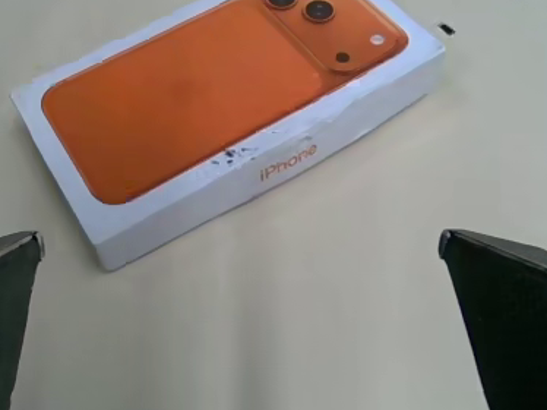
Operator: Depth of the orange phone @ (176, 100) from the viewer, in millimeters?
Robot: 264 millimeters
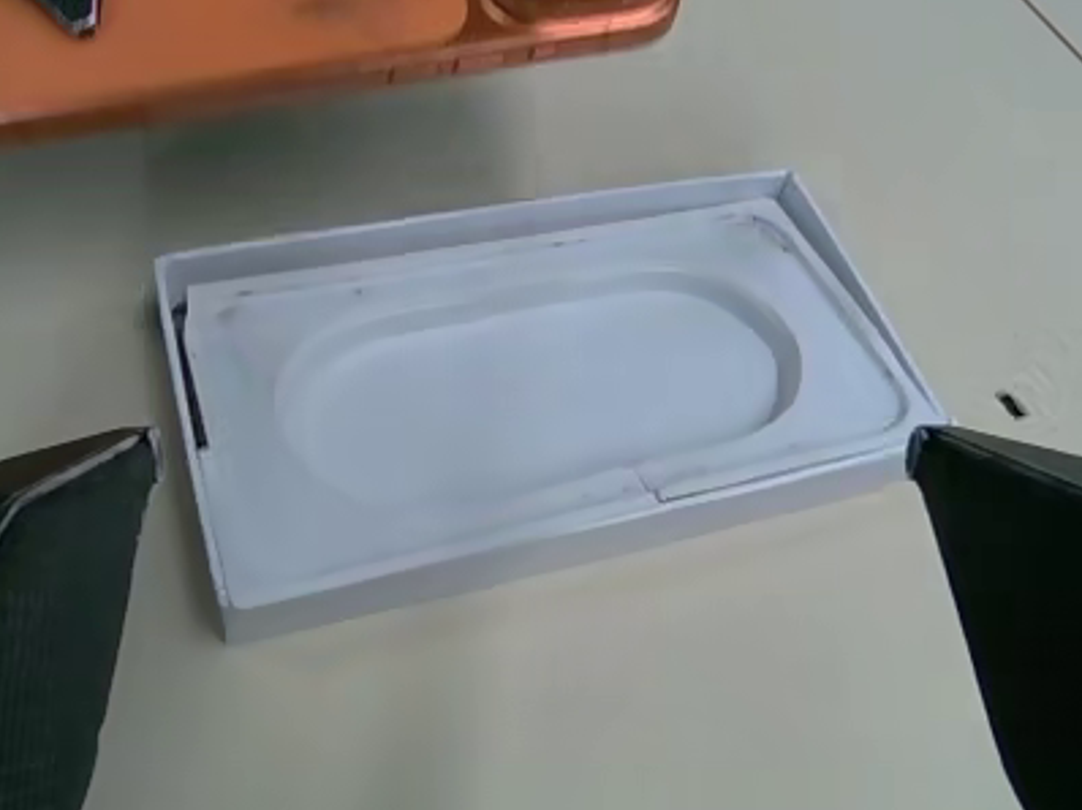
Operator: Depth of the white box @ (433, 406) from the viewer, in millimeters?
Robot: 274 millimeters
